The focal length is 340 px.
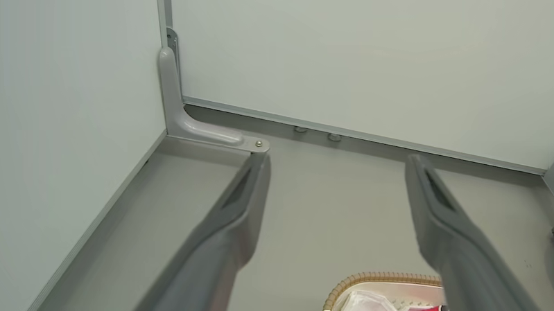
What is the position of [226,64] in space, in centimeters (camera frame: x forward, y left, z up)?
(74.8, 10.7, 19.7)

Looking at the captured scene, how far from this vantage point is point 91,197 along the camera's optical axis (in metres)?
0.521

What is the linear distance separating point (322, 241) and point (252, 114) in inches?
13.57

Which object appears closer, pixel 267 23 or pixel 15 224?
pixel 15 224

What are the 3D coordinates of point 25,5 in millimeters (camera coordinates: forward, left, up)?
(334, 231, 139)

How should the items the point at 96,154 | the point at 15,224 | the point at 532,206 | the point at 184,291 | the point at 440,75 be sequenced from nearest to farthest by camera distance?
the point at 184,291
the point at 15,224
the point at 96,154
the point at 440,75
the point at 532,206

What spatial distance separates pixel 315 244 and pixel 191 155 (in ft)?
1.136

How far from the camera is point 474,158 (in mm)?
783

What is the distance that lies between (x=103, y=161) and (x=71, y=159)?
0.242ft

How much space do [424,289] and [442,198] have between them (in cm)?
42.3

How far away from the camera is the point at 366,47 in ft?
2.189

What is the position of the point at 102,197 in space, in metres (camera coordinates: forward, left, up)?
(0.549, 0.260, -0.063)

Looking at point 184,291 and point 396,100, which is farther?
point 396,100

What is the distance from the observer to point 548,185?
2.473 ft

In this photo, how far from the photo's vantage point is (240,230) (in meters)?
0.085

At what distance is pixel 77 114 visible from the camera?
44.8 centimetres

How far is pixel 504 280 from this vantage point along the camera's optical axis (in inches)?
2.43

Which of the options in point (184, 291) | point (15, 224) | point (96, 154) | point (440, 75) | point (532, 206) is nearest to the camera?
point (184, 291)

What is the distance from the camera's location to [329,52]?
0.689 meters

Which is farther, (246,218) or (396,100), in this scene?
(396,100)

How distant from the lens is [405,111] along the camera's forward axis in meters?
0.741

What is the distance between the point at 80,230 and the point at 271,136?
47.1 cm

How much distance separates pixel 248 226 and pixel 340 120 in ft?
2.367
